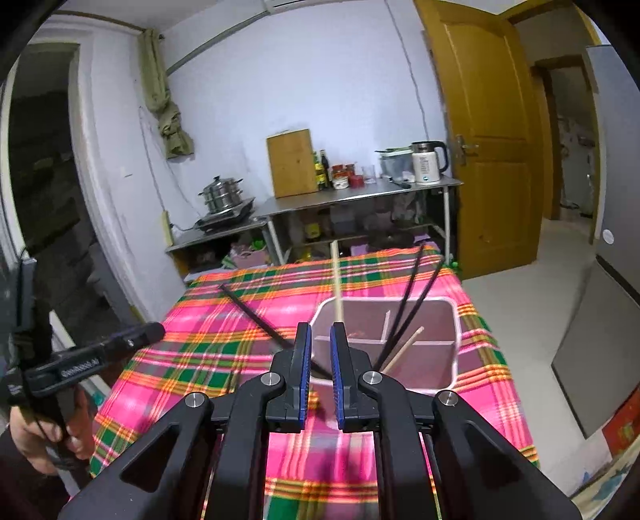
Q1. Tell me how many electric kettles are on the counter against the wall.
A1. There is one electric kettle on the counter.

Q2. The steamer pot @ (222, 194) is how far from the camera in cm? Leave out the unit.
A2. 138.3

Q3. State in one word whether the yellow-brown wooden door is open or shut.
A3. Open

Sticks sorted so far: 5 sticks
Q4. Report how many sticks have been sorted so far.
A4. 5 sticks have been sorted so far.

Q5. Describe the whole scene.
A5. A black two-jawed gripper reaches over a table covered with a bright pink plaid cloth, where a divided pale pink container holds black and light-coloured sticks. Behind it, a kitchen counter along a white wall holds a metal pot, a wooden board, jars and a kettle. A yellow-brown wooden door and a grey appliance are on the right.

